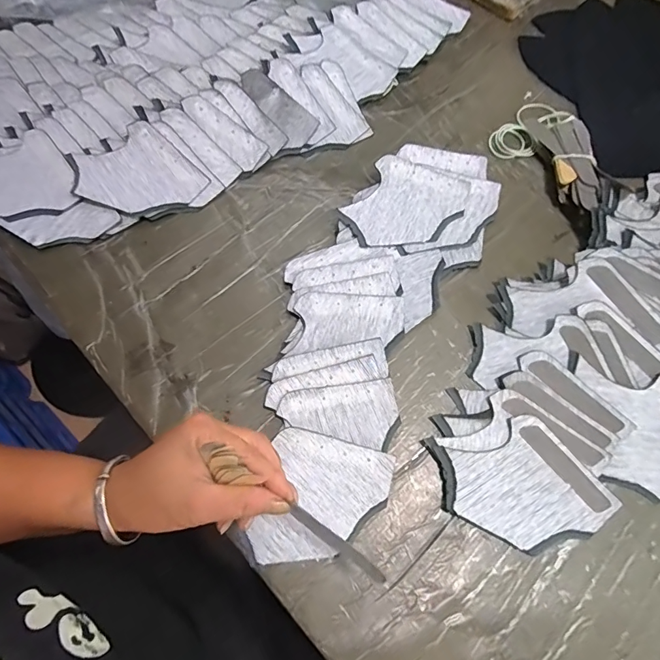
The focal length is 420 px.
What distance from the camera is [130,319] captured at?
0.407 metres

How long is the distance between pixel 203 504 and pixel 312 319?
0.629 feet

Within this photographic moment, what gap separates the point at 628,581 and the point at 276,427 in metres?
0.306

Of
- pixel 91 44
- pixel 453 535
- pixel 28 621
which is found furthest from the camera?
pixel 91 44

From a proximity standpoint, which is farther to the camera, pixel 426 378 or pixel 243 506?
pixel 426 378

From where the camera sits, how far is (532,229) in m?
0.453

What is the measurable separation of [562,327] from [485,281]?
0.087 meters

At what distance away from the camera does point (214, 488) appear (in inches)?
10.71

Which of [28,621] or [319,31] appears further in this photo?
[319,31]

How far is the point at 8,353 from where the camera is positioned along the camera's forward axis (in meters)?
1.069

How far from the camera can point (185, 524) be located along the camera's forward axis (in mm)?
269

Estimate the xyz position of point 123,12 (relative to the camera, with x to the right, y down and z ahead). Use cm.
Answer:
(-26.8, -41.2, 54.9)

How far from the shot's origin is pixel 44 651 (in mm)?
219

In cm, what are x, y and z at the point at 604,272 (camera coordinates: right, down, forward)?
(24.9, -5.3, 38.4)

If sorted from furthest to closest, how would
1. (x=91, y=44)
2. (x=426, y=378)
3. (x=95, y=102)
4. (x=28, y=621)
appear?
(x=91, y=44) > (x=95, y=102) > (x=426, y=378) > (x=28, y=621)

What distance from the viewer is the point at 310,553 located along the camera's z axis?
33.4 cm

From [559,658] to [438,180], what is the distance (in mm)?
432

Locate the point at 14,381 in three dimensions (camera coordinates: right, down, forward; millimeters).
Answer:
(-834, 137, 1116)

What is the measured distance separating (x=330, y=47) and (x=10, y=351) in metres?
1.059

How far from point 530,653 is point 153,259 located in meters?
0.470

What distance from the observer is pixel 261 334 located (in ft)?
1.330

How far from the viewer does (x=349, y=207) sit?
43.7 centimetres

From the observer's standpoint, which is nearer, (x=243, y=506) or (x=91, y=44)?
(x=243, y=506)
